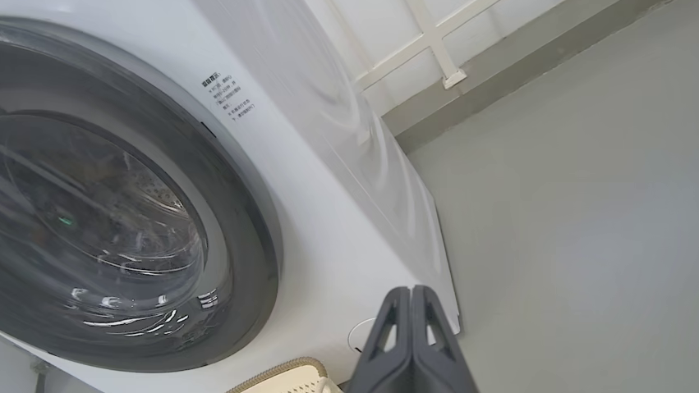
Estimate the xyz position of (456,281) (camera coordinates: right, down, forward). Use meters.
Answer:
(0.195, 0.155, 0.712)

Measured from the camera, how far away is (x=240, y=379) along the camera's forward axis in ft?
2.163

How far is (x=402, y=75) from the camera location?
4.042 feet

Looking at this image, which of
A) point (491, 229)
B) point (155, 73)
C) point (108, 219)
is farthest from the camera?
point (491, 229)

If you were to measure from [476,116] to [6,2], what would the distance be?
1.058 metres

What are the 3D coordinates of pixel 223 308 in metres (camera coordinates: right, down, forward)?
(-0.161, 0.146, 0.529)

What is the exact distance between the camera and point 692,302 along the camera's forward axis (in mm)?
425

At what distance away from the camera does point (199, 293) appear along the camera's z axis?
544mm

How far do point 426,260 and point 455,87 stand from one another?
0.758m

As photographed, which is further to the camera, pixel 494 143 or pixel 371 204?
pixel 494 143

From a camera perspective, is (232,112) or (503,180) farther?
(503,180)

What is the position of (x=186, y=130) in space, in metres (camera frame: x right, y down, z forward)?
(-0.147, -0.060, 0.392)

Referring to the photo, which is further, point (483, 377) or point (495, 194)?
point (495, 194)

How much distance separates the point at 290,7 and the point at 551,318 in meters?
0.584

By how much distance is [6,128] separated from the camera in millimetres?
461

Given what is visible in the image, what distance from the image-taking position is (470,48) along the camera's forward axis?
4.037ft

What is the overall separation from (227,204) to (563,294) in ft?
1.554

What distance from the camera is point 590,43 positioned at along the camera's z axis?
1078 millimetres

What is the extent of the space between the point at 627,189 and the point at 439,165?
20.83 inches

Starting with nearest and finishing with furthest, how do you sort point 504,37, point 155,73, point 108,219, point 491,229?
point 155,73 → point 108,219 → point 491,229 → point 504,37

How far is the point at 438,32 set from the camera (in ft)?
3.688

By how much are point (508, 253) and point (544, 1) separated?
34.27 inches

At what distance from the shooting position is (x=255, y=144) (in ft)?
1.451
